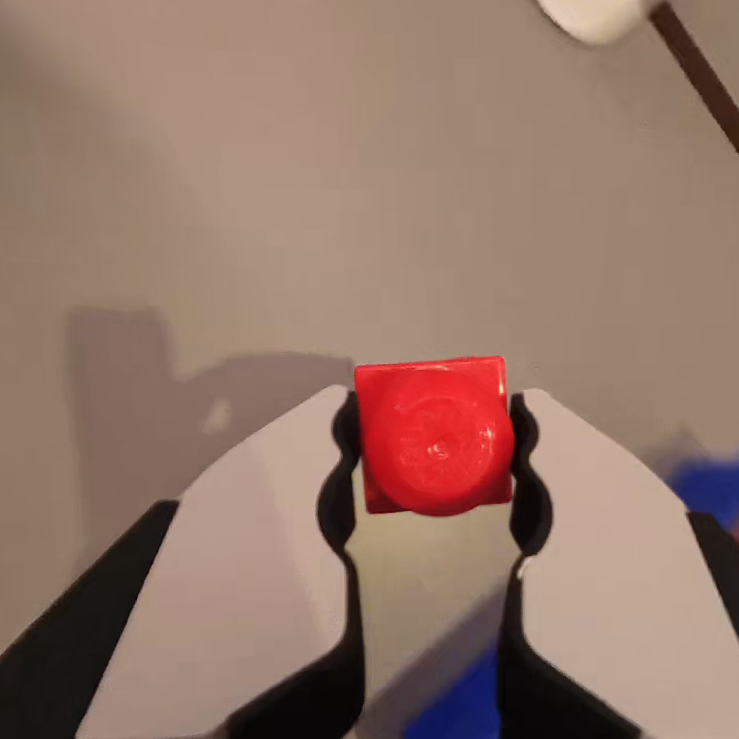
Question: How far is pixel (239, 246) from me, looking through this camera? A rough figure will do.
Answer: Its depth is about 0.37 m.

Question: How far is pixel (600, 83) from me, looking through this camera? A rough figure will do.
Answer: Its depth is about 0.41 m.

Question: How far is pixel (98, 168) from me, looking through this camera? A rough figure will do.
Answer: Its depth is about 0.37 m.

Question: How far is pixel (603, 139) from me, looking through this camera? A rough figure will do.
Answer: Its depth is about 0.41 m.

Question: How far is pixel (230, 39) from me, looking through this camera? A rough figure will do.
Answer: Its depth is about 0.38 m.

